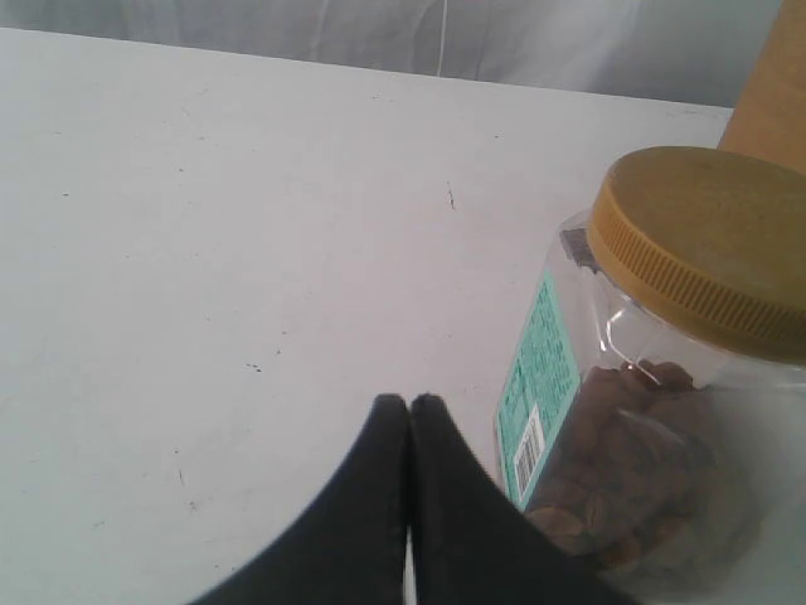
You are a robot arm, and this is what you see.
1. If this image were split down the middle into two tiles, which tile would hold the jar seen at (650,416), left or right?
right
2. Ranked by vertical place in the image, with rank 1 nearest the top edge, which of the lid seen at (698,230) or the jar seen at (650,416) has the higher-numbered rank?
the jar
